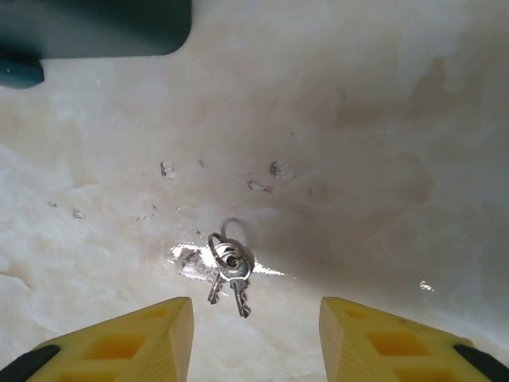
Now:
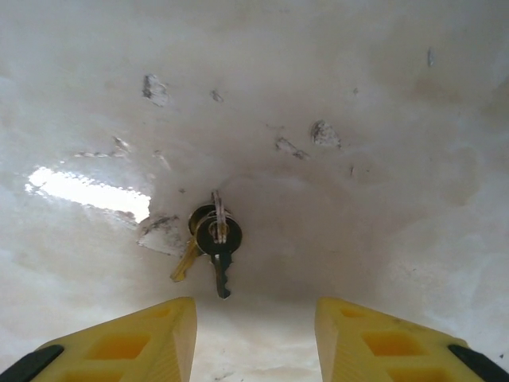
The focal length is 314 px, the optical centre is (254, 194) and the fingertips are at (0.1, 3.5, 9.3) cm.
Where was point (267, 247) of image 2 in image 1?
[268, 267]
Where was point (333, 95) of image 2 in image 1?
[277, 141]
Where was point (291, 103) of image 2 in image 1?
[250, 155]
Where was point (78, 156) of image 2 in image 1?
[136, 221]
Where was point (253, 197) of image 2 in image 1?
[245, 228]
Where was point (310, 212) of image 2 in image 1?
[290, 232]
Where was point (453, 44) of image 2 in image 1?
[356, 77]
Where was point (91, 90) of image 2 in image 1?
[135, 179]
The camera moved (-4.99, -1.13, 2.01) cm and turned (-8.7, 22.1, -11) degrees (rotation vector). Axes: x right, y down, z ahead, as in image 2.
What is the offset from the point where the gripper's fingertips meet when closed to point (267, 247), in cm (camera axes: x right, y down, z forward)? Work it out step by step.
Same point in image 1: (268, 267)
Lens distortion: small
With the camera's turn undone = (268, 267) rotated by (8.7, -22.1, 11) degrees = (134, 210)
Shift in x = 134 - 267 = -133 px
Pixels from centre = 134 - 254 = -120 px
Depth = (focal length · move right - pixels from centre · move ahead) / shift = (314 · (-4.99) - (-120) · 2.01) / (-133) = (-1566.86 - (-241.2)) / (-133) = -1325.66 / (-133) = 10.0 cm
Right of the camera = (x - centre x) · depth / focal length = (267 - 254) · 10.0 / 314 = 0.4 cm
Down from the camera = (y - centre y) · depth / focal length = (247 - 194) · 10.0 / 314 = 1.7 cm
From the fingertips = (right, down, depth) - fingertips = (0.4, 1.7, 10.0) - (0.1, 3.5, 9.3) = (0.3, -1.8, 0.7) cm
Between the fingers? maybe
